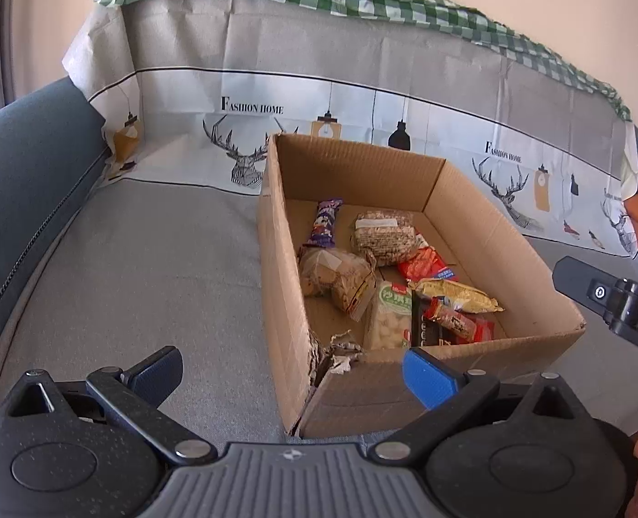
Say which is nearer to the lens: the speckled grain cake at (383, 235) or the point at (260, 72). The speckled grain cake
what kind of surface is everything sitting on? grey fabric, looks like a sofa
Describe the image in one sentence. A gripper is in front of an open, torn cardboard box of packaged snacks on a grey fabric surface, with a deer-print cloth behind it.
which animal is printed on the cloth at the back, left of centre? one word deer
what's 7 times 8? 56
